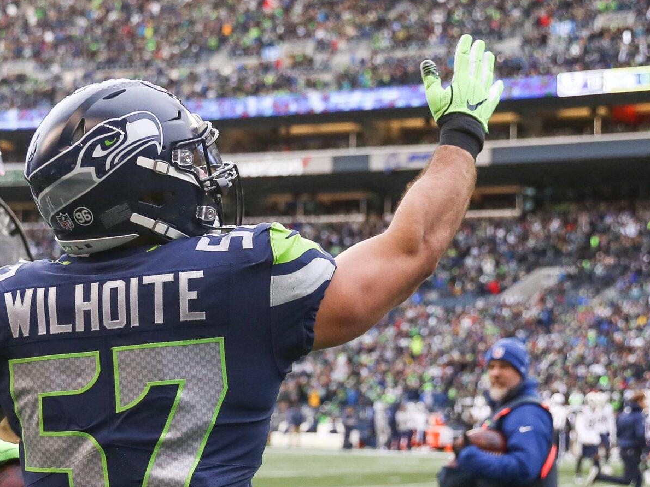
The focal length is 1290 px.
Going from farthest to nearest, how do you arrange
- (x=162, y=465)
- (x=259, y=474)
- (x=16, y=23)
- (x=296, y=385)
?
(x=16, y=23), (x=296, y=385), (x=259, y=474), (x=162, y=465)

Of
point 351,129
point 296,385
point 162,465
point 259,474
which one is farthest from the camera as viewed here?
point 351,129

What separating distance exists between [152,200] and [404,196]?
0.45m

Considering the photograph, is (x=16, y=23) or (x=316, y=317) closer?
(x=316, y=317)

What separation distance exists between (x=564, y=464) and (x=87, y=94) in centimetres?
2486

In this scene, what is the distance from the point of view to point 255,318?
2.18 metres

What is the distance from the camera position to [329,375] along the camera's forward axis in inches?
1377

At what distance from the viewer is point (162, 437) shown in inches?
84.8

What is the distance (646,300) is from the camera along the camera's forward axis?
108ft

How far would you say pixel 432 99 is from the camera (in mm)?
2370

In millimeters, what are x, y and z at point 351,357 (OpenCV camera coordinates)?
(720, 3140, 35363)

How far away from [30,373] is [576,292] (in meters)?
33.7

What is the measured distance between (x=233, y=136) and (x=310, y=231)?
5.32 metres

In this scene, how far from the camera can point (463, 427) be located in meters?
8.54

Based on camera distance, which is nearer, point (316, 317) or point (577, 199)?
point (316, 317)

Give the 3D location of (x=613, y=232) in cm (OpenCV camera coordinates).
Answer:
(837, -33, 3728)

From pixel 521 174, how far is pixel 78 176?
37751 mm

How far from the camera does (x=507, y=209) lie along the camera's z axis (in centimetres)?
4108

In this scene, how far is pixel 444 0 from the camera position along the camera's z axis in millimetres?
41477

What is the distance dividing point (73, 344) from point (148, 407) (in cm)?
17

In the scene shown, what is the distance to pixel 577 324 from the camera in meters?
33.0

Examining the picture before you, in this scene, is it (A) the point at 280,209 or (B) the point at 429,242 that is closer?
(B) the point at 429,242

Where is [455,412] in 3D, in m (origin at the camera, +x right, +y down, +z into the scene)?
(2.99, 3.89, 29.52)
